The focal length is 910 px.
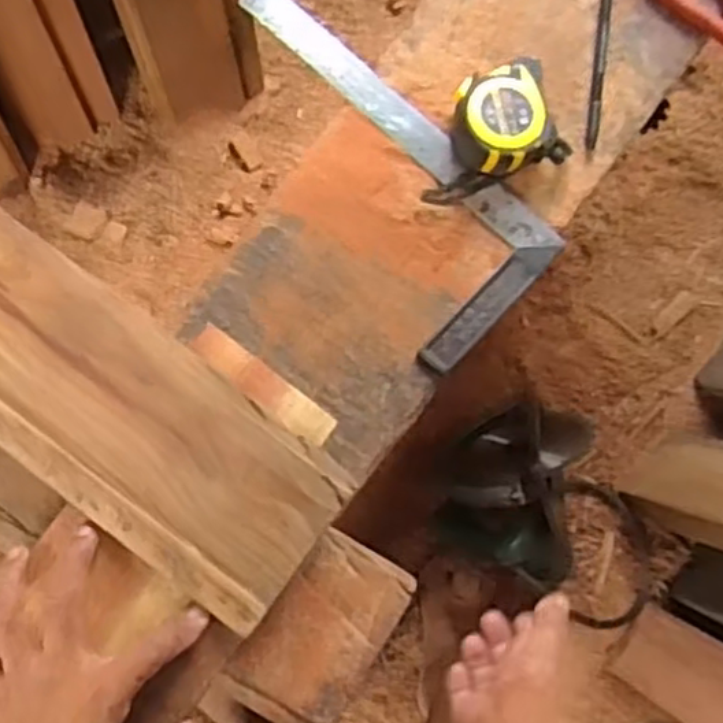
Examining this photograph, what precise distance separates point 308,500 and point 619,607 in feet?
2.657

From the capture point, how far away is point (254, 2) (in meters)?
0.681

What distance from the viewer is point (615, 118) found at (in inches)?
27.02

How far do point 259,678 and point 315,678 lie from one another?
37 millimetres

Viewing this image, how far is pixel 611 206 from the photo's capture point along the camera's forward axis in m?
1.234

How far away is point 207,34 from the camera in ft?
2.972

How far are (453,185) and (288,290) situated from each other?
0.455 feet

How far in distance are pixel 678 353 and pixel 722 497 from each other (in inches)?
8.89

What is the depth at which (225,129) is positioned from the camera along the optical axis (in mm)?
1015

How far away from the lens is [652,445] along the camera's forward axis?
4.078 ft

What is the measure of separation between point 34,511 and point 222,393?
16.3 cm

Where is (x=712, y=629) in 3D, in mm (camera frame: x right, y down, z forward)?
(418, 326, 1156)

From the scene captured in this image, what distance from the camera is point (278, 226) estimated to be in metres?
0.661

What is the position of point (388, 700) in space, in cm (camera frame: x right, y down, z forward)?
(3.1, 44.6, 119.7)

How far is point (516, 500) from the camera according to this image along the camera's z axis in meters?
1.048

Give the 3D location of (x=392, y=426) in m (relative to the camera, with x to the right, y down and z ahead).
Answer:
(0.019, 0.047, 0.649)

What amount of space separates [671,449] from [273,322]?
745mm

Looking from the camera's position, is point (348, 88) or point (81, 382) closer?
point (81, 382)

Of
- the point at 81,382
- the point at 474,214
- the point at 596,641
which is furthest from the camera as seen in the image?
the point at 596,641

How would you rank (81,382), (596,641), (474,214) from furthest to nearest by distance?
(596,641) > (474,214) > (81,382)

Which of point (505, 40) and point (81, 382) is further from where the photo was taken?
point (505, 40)

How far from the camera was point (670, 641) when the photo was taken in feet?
3.852

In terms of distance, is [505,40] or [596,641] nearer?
[505,40]
